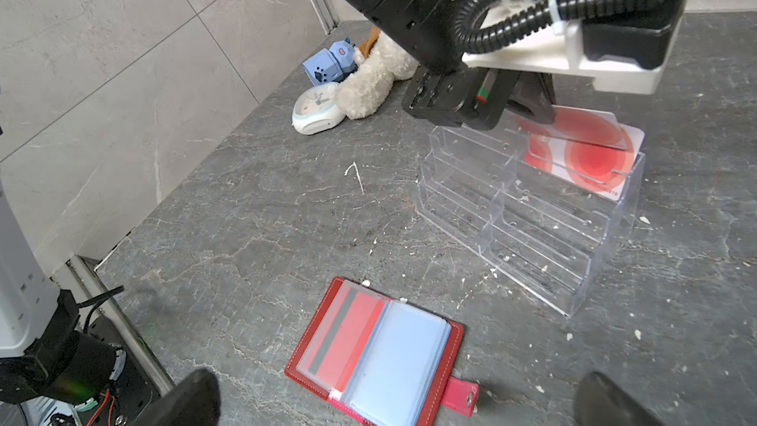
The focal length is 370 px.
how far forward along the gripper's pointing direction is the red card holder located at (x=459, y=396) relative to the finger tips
Around 12.8 centimetres.
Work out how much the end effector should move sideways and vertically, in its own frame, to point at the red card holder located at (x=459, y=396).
Right 5.2 centimetres and down 19.4 centimetres.
